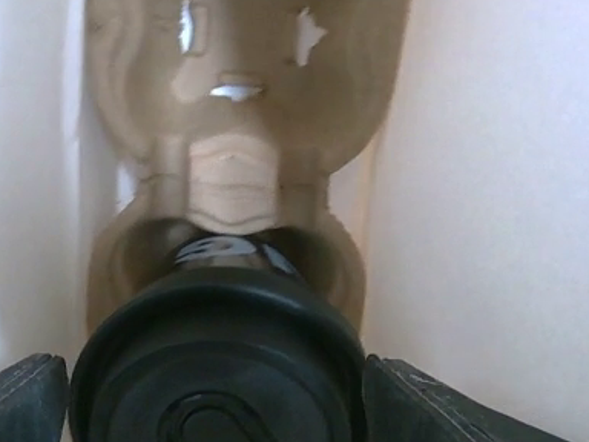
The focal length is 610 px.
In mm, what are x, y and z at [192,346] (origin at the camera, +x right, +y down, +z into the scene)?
(-21, 26, 124)

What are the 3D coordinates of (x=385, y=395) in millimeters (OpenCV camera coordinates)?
(20, 38, 131)

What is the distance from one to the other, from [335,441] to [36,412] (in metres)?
0.065

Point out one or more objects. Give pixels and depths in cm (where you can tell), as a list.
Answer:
- takeout coffee (217, 433): 12.9 cm
- pulp carrier (243, 42)

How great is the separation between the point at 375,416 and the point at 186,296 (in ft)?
0.172

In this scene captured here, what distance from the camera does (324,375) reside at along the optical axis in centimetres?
12.9

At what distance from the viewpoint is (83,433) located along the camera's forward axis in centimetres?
13.2

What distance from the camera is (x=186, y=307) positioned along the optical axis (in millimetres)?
133

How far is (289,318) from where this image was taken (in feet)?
0.438

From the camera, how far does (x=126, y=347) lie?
130 mm

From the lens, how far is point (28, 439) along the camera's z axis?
0.115m

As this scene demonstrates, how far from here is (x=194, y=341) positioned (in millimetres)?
124

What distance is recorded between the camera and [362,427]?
14.0 centimetres
